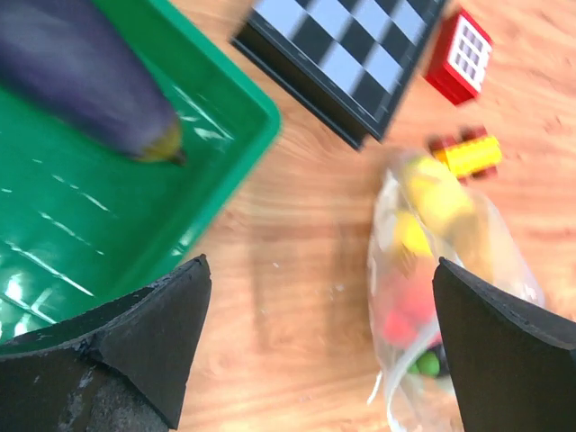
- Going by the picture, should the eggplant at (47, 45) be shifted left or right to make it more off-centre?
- Left
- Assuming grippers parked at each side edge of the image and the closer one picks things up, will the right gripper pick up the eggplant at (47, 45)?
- No
